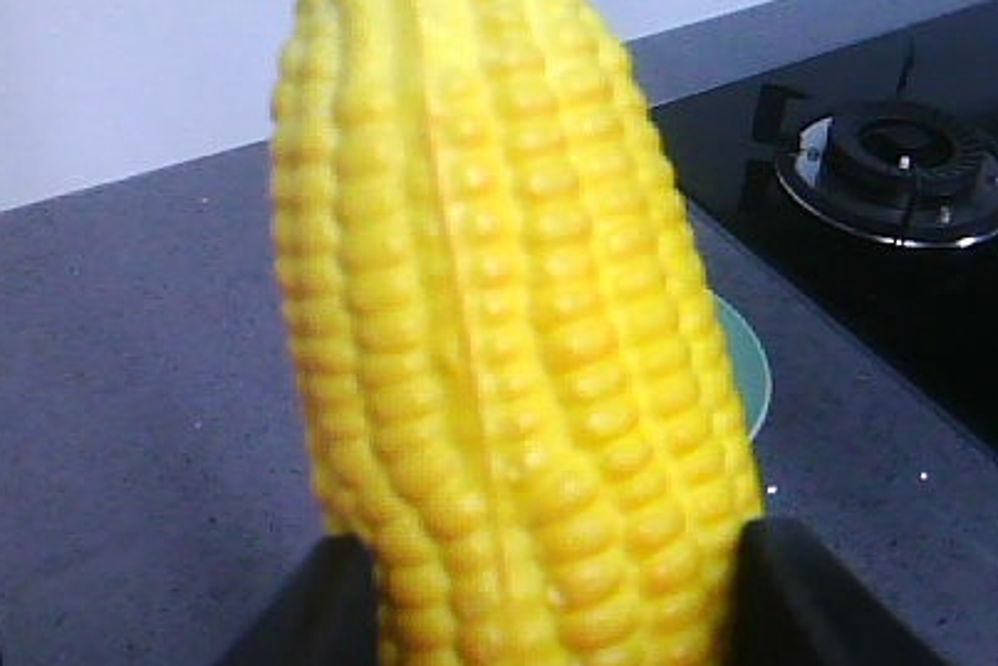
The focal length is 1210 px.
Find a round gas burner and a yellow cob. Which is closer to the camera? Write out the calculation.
Round gas burner: at (902, 174), depth ≈ 80.7 cm
Yellow cob: at (521, 404), depth ≈ 10.7 cm
Compare the depths: 10.7 < 80.7
Closer: yellow cob
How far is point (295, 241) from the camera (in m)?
0.112
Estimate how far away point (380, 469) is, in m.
0.109
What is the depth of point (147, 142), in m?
0.815
